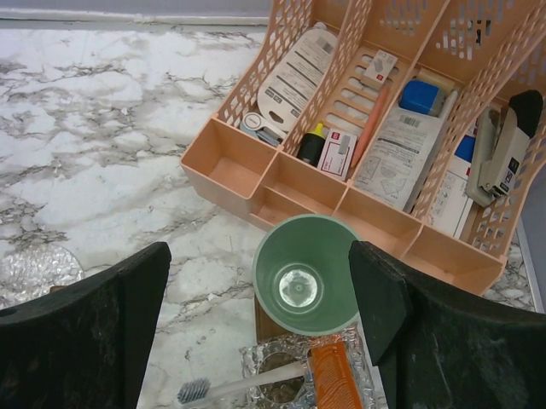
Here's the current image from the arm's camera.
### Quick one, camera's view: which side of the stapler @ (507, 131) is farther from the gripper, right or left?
right

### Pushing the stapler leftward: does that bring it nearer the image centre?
yes

